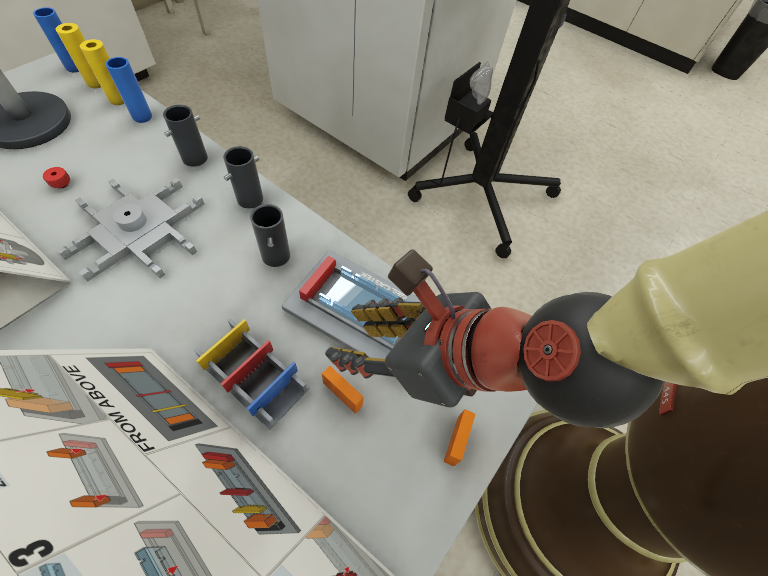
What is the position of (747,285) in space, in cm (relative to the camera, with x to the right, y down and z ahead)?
(15.2, -0.1, 17.4)

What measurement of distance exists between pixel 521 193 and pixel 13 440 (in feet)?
6.59

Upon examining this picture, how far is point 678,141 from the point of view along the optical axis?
2308 mm

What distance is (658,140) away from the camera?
229.8 cm

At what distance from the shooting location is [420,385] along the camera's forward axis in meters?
0.33

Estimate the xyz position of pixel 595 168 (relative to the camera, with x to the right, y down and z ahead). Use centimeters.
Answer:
(108.4, -61.3, 213.2)

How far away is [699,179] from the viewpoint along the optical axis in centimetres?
215.2

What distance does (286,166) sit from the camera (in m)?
1.96

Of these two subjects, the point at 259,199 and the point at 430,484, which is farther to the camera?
the point at 259,199

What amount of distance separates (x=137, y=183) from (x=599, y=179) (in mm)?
2075

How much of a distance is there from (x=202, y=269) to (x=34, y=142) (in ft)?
1.37

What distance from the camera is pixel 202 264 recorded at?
0.63 m

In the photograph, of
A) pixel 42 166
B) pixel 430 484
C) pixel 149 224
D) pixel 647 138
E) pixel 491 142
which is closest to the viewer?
pixel 430 484

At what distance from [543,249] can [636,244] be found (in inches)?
17.62

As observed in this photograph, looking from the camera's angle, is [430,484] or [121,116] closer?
[430,484]

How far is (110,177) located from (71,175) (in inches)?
2.49

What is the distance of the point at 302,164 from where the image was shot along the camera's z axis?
77.89 inches

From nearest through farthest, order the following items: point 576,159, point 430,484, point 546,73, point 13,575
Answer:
point 13,575 → point 430,484 → point 576,159 → point 546,73

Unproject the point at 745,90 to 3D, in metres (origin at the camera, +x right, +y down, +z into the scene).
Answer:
(2.300, -1.257, 2.646)

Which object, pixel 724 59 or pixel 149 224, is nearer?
pixel 149 224

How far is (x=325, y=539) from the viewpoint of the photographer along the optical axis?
423mm

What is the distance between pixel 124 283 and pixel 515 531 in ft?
3.46

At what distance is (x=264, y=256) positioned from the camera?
61.8cm
